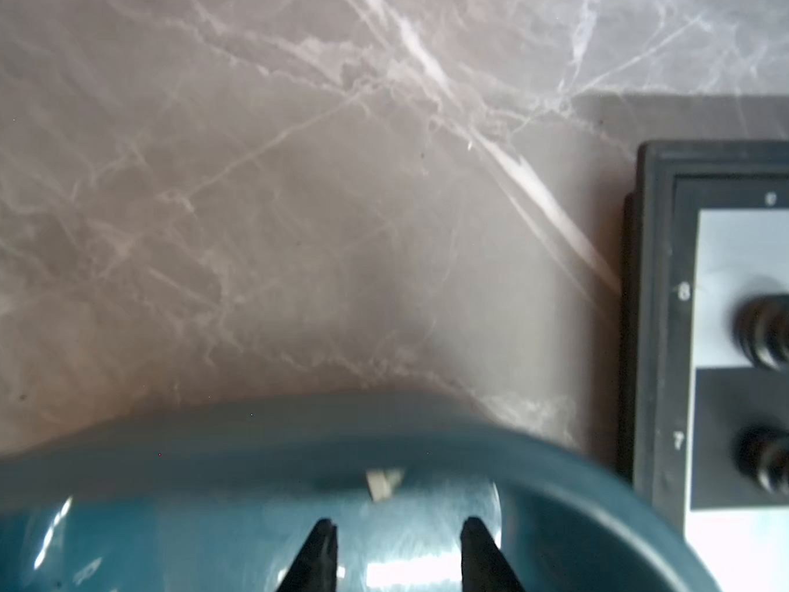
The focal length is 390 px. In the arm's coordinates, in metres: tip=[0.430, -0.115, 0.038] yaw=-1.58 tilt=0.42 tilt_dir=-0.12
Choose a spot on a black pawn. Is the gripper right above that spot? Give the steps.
Black pawn: at (776, 454)
Going straight down, the gripper lands at: (393, 503)
Error right in the picture ~ 0.092 m
Error up in the picture ~ 0.020 m
Picture right, in the arm's axes = (cos(yaw), sin(yaw)) = (cos(-1.58), sin(-1.58)) = (-0.009, -1.000)
Picture up, in the arm's axes = (-sin(yaw), cos(yaw)) = (1.000, -0.009)
Move = error right * picture right + error up * picture up = 0.092 * (-0.009, -1.000) + 0.020 * (1.000, -0.009) = (0.019, -0.092) m
Goal = tip + move = (0.430, -0.115) + (0.019, -0.092) = (0.449, -0.207) m
Length of the move = sqrt(0.019**2 + (-0.092)**2) = 0.094 m
Lined up (within 0.02 m)? 0.094 >= 0.02, so no
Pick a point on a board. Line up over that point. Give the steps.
Board: at (749, 219)
Going straight down, the gripper lands at: (393, 503)
Error right in the picture ~ 0.087 m
Error up in the picture ~ 0.074 m
Picture right, in the arm's axes = (cos(yaw), sin(yaw)) = (cos(-1.58), sin(-1.58)) = (-0.009, -1.000)
Picture up, in the arm's axes = (-sin(yaw), cos(yaw)) = (1.000, -0.009)
Move = error right * picture right + error up * picture up = 0.087 * (-0.009, -1.000) + 0.074 * (1.000, -0.009) = (0.073, -0.088) m
Goal = tip + move = (0.430, -0.115) + (0.073, -0.088) = (0.503, -0.203) m
Length of the move = sqrt(0.073**2 + (-0.088)**2) = 0.114 m
Already lined up (within 0.02 m)? 0.114 >= 0.02, so no
